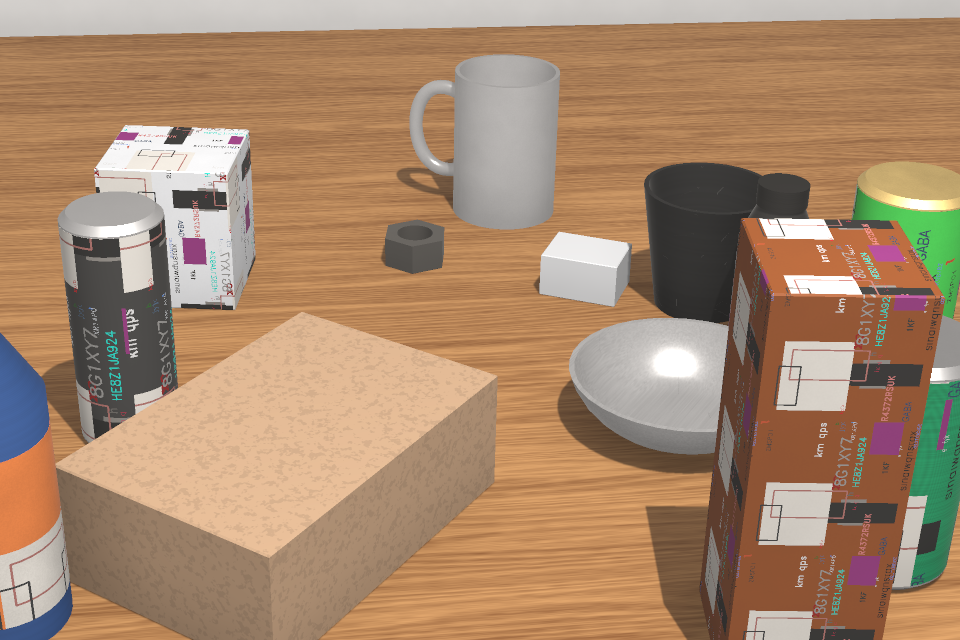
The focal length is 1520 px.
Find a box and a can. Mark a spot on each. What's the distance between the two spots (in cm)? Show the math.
Box: at (278, 483), depth ≈ 68.0 cm
Can: at (117, 306), depth ≈ 77.2 cm
Gap across the image ≈ 12.3 cm
Depth gap = 77.2 - 68.0 = 9.2 cm
Straight-line distance = √(gap across the image² + depth gap²) = √(12.3² + 9.2²) = 15.4 cm
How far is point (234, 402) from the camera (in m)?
0.74
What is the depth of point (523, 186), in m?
1.08
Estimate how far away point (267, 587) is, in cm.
64.0
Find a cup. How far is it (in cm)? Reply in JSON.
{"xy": [695, 236], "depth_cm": 93.1}
